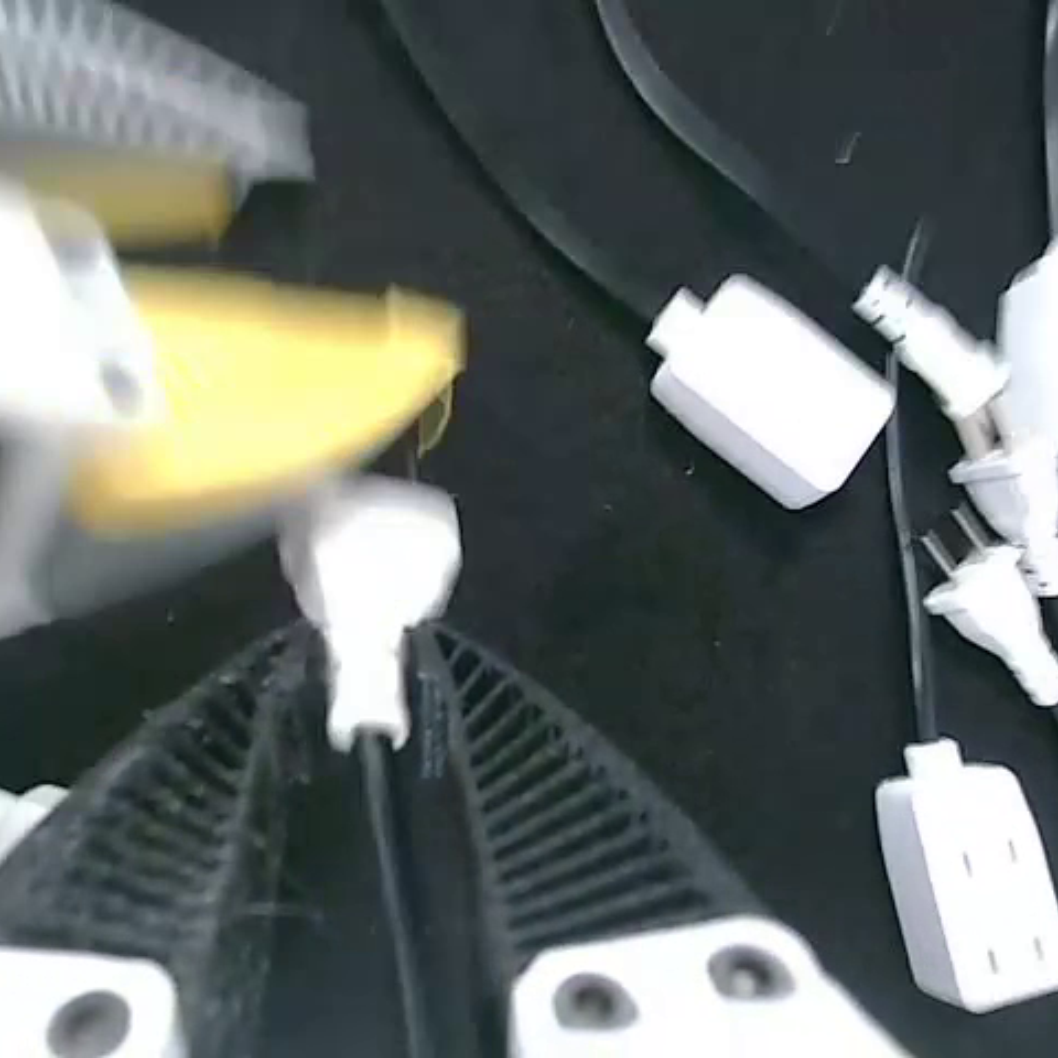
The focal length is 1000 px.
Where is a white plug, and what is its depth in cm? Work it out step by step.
Pixel: (759, 384)
Edge pixels: (666, 309), (856, 460)
Size in the image = sqrt((856 - 666)^2 + (460 - 309)^2) = 243 px
True size: about 5.6 cm
Distance = focal length * true size / size in the image = 1000 * 5.6 / 243 = 23.0 cm
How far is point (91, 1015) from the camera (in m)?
0.071
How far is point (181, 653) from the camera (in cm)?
22.2
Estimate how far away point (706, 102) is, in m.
0.259
